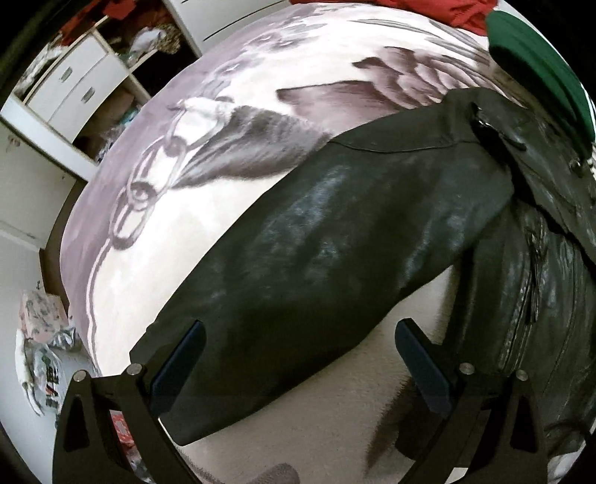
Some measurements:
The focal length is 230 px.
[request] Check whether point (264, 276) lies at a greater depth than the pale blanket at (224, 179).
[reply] No
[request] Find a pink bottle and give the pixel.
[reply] I don't see any pink bottle in this image.
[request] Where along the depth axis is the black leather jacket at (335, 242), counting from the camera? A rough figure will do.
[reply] 15 centimetres
